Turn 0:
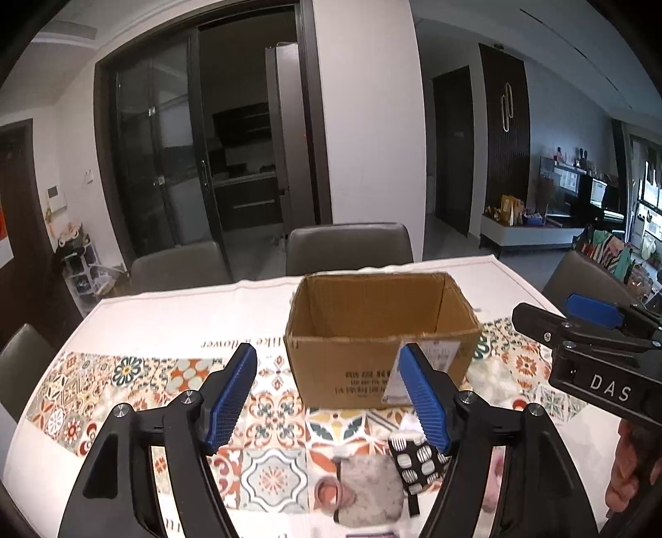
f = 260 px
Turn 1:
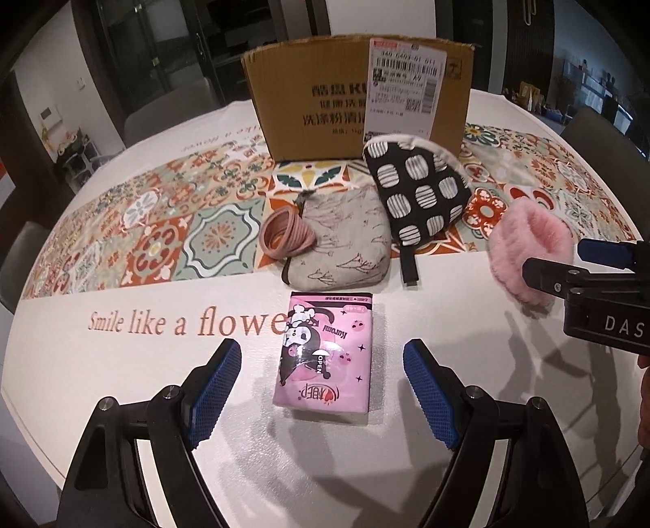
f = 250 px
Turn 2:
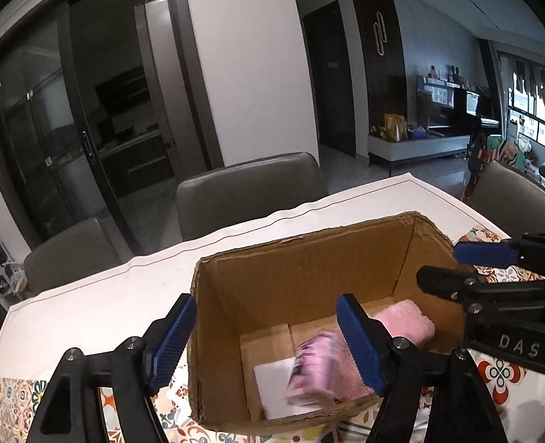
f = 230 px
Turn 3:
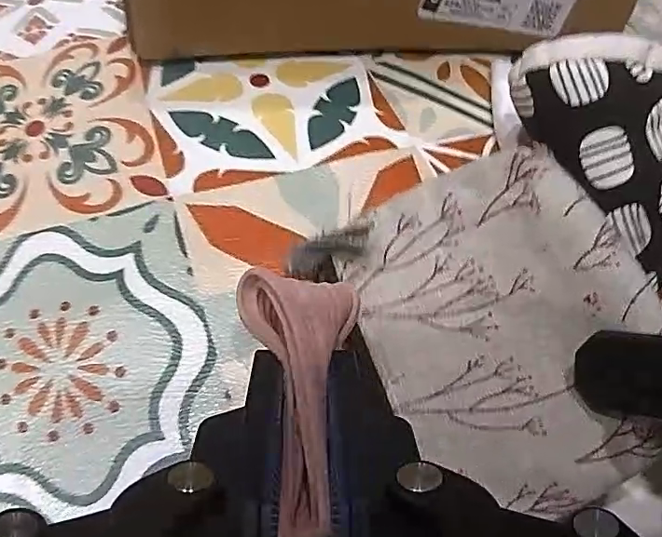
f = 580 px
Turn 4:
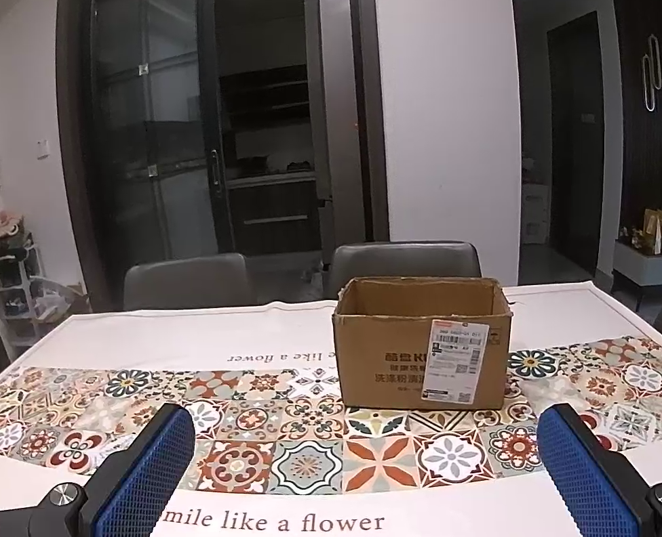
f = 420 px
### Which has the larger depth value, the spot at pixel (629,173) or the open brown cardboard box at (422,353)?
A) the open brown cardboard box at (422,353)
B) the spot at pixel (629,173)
B)

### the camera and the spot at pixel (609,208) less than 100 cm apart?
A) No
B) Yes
A)

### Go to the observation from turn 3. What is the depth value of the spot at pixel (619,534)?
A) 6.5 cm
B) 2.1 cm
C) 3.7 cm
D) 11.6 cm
A)

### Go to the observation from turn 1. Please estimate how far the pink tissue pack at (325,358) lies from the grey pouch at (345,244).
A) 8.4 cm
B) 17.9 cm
A)

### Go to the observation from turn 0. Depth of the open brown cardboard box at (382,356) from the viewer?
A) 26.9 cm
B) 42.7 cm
A)

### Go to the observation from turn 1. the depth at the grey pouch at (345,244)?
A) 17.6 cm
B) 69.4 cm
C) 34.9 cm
A)

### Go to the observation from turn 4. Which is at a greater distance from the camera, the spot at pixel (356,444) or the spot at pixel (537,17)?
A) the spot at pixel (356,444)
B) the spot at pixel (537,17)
B)

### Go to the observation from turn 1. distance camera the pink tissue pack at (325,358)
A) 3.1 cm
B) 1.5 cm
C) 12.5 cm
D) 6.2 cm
C)

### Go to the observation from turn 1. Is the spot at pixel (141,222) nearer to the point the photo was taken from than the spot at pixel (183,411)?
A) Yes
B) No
B)

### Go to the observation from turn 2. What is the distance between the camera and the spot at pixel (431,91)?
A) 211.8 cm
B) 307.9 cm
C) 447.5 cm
A)

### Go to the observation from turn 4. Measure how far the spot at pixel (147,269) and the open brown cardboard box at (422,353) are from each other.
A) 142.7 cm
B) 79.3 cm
B)

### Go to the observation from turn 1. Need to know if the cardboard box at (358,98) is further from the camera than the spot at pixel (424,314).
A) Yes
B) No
A)

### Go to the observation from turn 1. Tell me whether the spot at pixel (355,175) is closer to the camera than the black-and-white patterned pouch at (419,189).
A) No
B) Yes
A)

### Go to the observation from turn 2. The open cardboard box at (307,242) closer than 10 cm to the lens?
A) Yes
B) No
B)

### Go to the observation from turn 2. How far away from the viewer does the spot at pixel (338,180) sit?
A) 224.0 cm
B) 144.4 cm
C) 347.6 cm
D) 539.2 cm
A)

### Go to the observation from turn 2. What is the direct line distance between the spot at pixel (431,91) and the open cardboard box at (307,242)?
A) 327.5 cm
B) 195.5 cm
A)

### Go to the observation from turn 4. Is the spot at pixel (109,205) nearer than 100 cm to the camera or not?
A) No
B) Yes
A)

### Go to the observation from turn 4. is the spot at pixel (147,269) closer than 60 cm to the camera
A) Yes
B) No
B)

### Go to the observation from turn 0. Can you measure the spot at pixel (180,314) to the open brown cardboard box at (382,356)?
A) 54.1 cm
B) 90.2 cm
A)

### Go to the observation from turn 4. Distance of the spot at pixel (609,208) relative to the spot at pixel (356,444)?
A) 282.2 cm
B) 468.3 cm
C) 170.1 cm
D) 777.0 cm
A)

